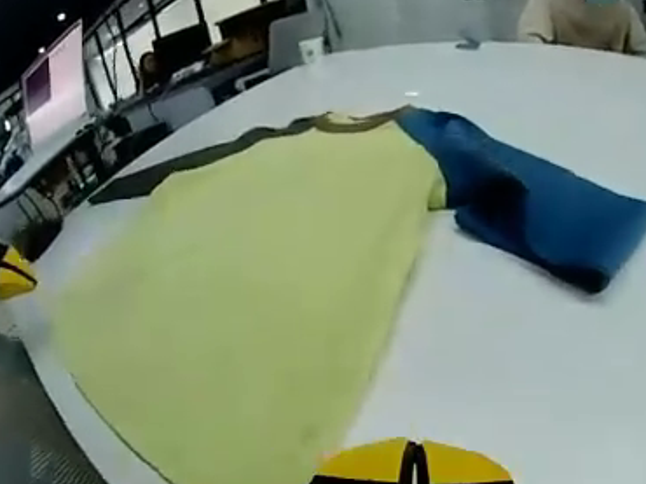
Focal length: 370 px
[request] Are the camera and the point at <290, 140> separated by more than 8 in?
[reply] yep
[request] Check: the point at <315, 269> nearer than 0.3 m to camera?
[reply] yep
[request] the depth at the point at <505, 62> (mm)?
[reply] From the viewpoint of this photo, the point at <505, 62> is 633 mm away.
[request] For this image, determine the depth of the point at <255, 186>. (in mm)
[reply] Along the camera's viewing axis, the point at <255, 186> is 379 mm out.
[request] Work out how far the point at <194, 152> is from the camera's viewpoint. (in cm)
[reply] The distance between the lens and the point at <194, 152> is 57.9 cm.
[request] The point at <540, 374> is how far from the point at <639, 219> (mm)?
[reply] Measured point to point, the point at <639, 219> and the point at <540, 374> are 146 mm apart.
